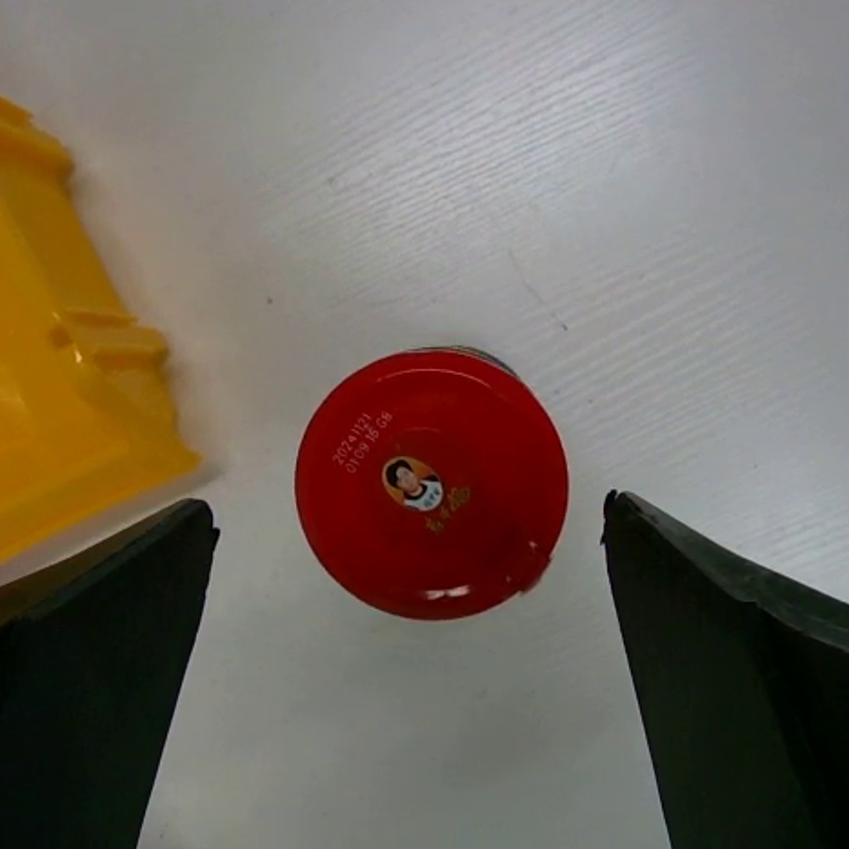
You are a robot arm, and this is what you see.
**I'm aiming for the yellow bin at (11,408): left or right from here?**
Left

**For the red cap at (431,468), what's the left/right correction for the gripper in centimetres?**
Right 0.5 centimeters

